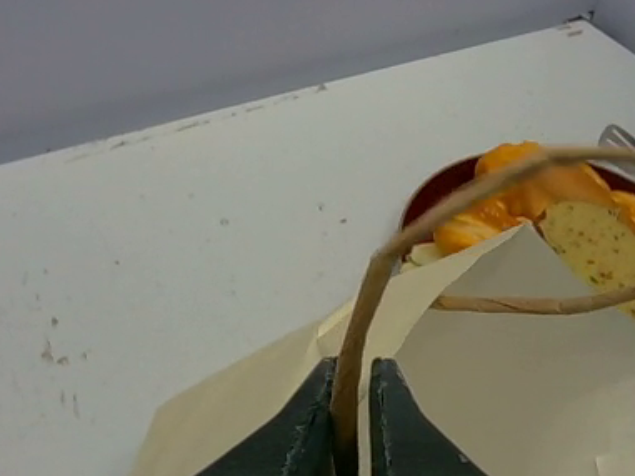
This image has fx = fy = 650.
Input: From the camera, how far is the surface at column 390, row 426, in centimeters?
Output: 10.0 cm
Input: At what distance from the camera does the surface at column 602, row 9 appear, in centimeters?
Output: 94.9 cm
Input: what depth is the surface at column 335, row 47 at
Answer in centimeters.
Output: 78.4 cm
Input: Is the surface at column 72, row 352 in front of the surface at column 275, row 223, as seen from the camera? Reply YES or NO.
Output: YES
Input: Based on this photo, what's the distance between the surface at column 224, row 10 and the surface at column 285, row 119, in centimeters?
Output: 12.4 cm
